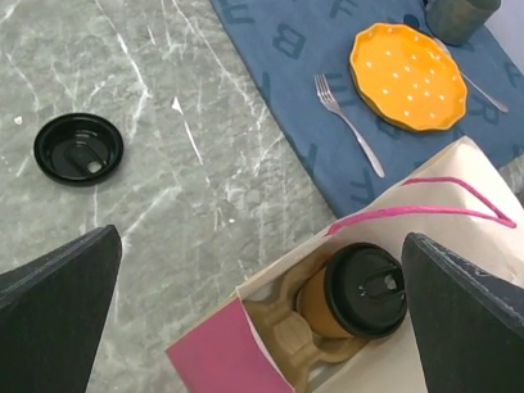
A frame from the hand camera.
For the pink handle located at (442, 209), what's the left/right correction for the gripper? Use millimeters. Leave out the unit. Count right as positive.
121

In the approach direction, what's the distance between the fingertips and the pink handle located at (442, 209)? Use millimeters. Leave out the unit.
134

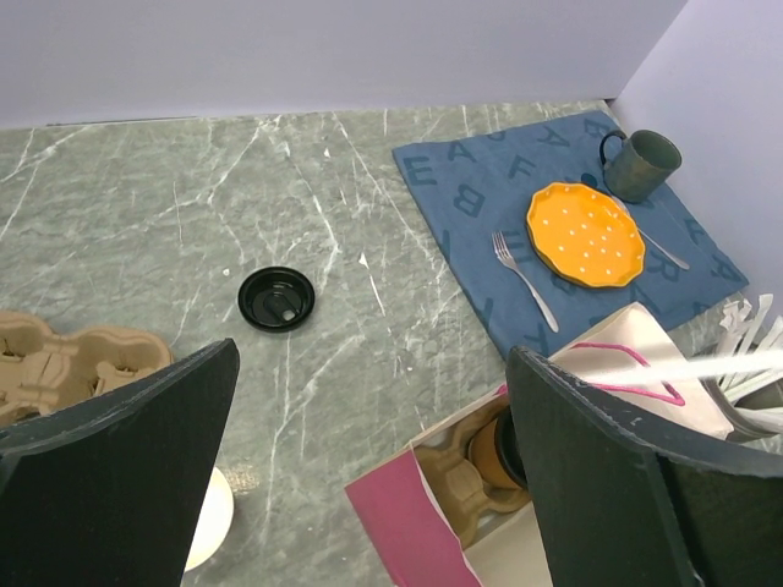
For the pink handle located at (675, 398), what's the left/right correction for the gripper? Use millimeters. Leave out the unit. Use signs: + is right.
212

In the approach direction, what's the distance between the fingertips and the pink handle located at (675, 398)? Use millimeters. Leave out the unit.
83

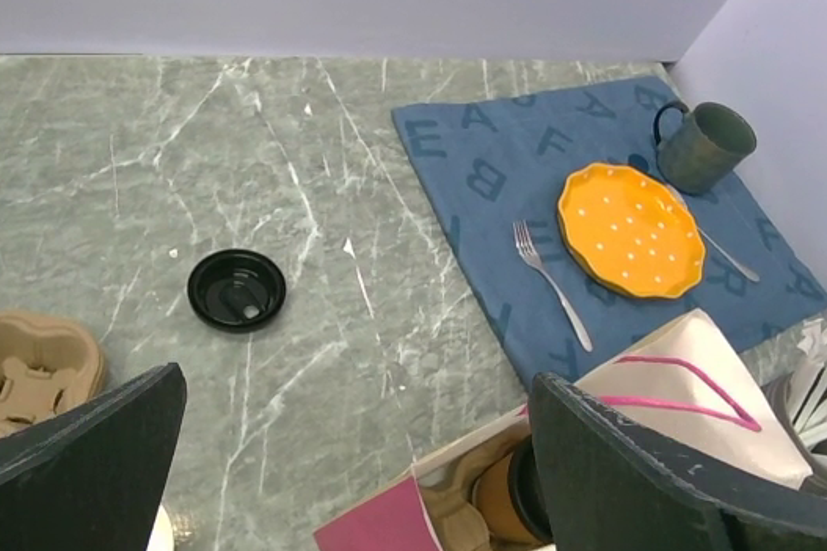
For the pink handle located at (743, 421), what's the left/right correction for the gripper? Use millimeters. Leave out the unit. Use signs: + is right.
216

In the approach direction, what's the distance between the fingertips and the pink handle located at (743, 421)? Use millimeters. Leave out the unit.
96

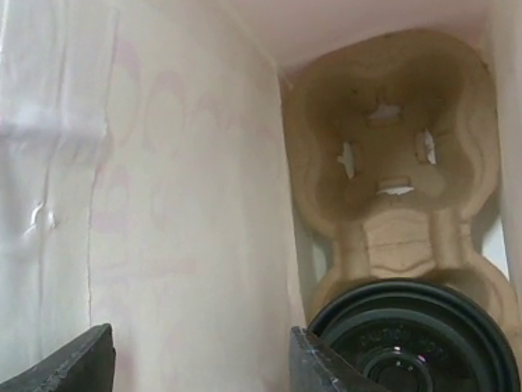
For the black lid located at (417, 338), what's the left/right correction for the gripper? Use millimeters. Leave out the unit. Positive means right.
82

In the approach direction, what's the distance between the fingertips and the black lid located at (417, 338)? Use millimeters. Leave out the unit.
36

